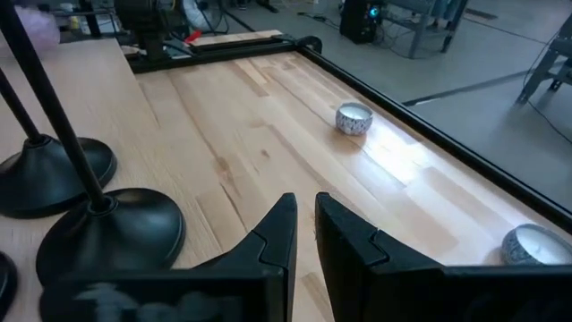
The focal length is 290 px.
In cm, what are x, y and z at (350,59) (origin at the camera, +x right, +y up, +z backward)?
(67.0, 105.7, -303.3)

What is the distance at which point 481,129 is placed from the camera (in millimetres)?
2193

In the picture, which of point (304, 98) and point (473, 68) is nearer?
point (304, 98)

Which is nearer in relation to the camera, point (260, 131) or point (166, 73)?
point (260, 131)

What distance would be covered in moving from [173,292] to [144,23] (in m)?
0.696

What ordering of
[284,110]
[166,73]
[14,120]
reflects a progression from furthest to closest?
[166,73], [284,110], [14,120]

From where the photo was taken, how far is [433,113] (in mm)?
2334

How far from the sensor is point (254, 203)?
1.230ft

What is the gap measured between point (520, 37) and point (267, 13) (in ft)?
11.205

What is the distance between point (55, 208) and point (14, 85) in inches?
7.86

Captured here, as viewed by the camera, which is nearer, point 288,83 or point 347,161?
point 347,161

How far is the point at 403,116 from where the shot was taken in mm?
550

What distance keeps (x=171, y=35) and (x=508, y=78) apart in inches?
136.43

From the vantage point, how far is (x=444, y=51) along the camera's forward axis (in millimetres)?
3413

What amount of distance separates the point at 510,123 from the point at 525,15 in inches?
124.30

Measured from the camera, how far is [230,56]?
2.364 ft

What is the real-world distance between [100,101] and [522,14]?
5.788 meters

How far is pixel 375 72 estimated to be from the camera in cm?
281.3

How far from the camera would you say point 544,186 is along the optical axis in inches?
69.12

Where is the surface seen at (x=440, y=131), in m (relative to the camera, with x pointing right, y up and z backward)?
(0.270, 0.051, -0.508)

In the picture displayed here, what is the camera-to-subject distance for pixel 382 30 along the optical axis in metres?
3.521

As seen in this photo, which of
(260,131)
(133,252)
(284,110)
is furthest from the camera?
(284,110)

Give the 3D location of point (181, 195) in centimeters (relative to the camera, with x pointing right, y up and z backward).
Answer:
(-6.6, -2.2, -18.4)
